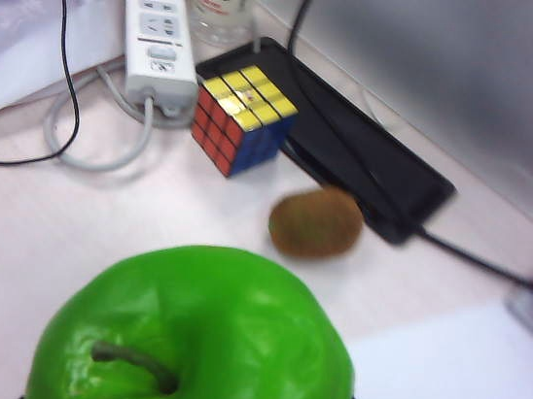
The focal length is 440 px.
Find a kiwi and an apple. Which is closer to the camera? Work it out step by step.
Kiwi: at (316, 223), depth ≈ 30.4 cm
Apple: at (188, 364), depth ≈ 8.8 cm
Depths: 8.8 < 30.4
Closer: apple
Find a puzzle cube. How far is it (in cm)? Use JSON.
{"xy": [240, 116], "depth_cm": 32.8}
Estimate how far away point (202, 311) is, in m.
0.093
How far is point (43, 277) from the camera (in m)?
0.293
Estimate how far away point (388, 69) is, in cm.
46.1
